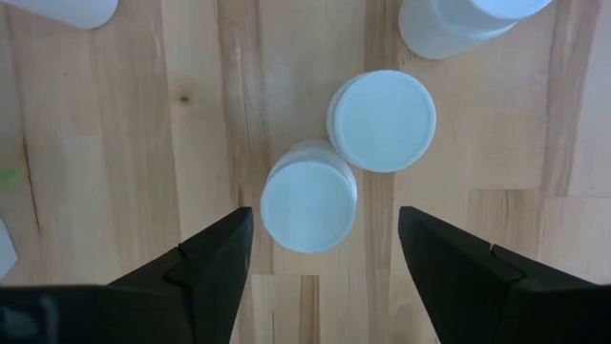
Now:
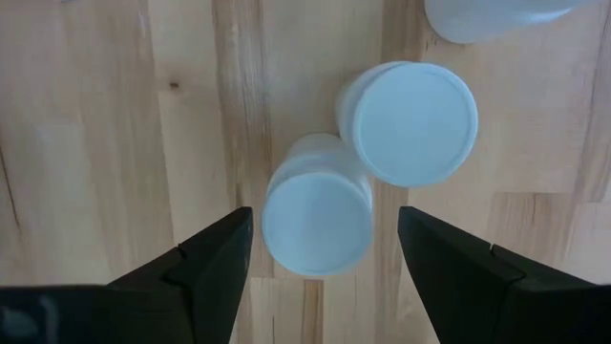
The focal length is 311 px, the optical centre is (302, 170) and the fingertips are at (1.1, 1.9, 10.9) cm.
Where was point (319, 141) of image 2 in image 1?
[311, 143]
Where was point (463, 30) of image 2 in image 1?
[431, 46]
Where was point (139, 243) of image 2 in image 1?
[148, 242]
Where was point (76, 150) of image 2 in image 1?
[95, 157]
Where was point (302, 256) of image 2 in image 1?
[296, 233]
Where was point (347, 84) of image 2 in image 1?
[334, 93]
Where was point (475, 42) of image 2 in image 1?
[446, 58]
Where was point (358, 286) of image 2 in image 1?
[351, 280]
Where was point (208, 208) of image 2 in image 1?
[212, 209]
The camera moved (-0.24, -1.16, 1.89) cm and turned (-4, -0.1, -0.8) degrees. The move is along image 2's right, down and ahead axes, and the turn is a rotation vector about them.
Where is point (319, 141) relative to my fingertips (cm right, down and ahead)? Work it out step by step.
In image 1: (311, 143)
Lens distortion: small
Without the rotation = (311, 143) rotated by (4, 0.1, 0.8) degrees = (312, 121)
Shift in y = 121 − 141 = -20 px
Pixels from centre = 121 − 170 = -49 px
Depth = (focal length × move down − pixels from centre × move ahead) ÷ shift = (311 × (-1.16) − (-49) × 1.89) ÷ (-20) = (-360.76 − (-92.61)) ÷ (-20) = -268.15 ÷ (-20) = 13.4 cm
Right of the camera = (x − centre x) × depth ÷ focal length = (319 − 302) × 13.4 ÷ 311 = 0.7 cm
Down from the camera = (y − centre y) × depth ÷ focal length = (141 − 170) × 13.4 ÷ 311 = -1.2 cm
From the fingertips = (right, down, depth) − fingertips = (0.7, -1.2, 13.4) − (1.1, 1.9, 10.9) = (-0.4, -3.1, 2.5) cm
If I closed now, would that point be between the fingertips? no
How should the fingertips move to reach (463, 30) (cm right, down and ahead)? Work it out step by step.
In image 1: (431, 46)
Lens distortion: small
Without the rotation = (431, 46) rotated by (4, 0.1, 0.8) degrees = (438, 22)
Shift in x = 438 − 463 = -25 px
Pixels from centre = 438 − 302 = 136 px
Depth = (focal length × move right − pixels from centre × move ahead) ÷ shift = (311 × (-0.24) − 136 × 1.89) ÷ (-25) = (-74.64 − 257.04) ÷ (-25) = -331.68 ÷ (-25) = 13.3 cm
Right of the camera ≈ 7.0 cm
Down from the camera ≈ -6.1 cm
From the fingertips = (right, down, depth) − fingertips = (7.0, -6.1, 13.3) − (1.1, 1.9, 10.9) = (5.9, -8.0, 2.4) cm
If I closed now, would that point be between the fingertips? no
